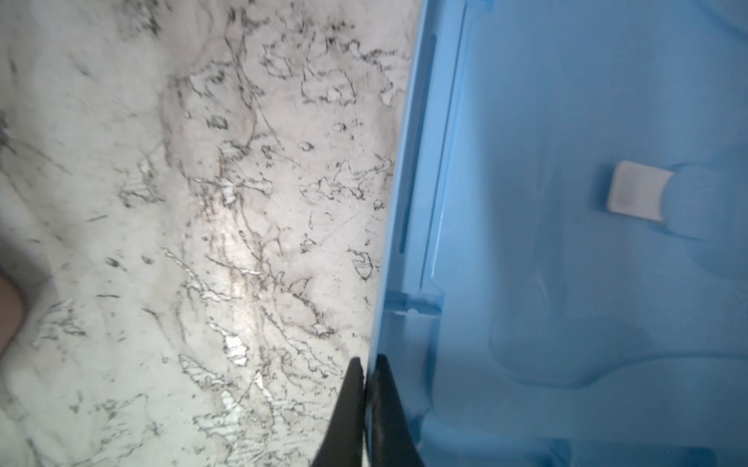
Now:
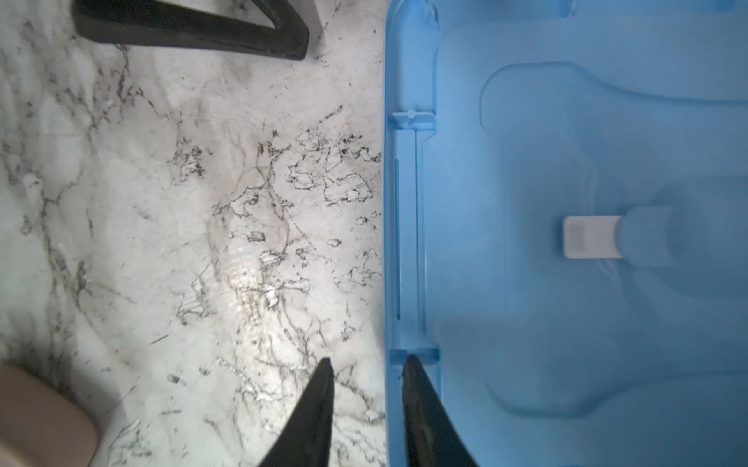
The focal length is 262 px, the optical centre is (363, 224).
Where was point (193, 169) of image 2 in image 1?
[146, 24]
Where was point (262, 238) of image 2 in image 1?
[224, 126]
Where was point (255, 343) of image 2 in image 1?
[206, 240]
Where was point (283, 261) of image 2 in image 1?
[245, 156]
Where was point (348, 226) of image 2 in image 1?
[323, 131]
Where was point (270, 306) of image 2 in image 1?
[226, 203]
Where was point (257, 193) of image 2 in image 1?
[223, 70]
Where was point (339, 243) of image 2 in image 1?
[311, 148]
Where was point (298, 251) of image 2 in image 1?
[264, 148]
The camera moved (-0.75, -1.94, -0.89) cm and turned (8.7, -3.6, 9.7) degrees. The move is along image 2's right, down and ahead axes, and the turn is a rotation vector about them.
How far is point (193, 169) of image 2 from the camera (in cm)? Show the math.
In image 1: (146, 24)
Lens distortion: small, but non-square pixels can throw off triangulation
Depth ≈ 13.6 cm
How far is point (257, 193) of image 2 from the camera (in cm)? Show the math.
In image 1: (223, 70)
Lens distortion: small, but non-square pixels can throw off triangulation
Depth ≈ 13.5 cm
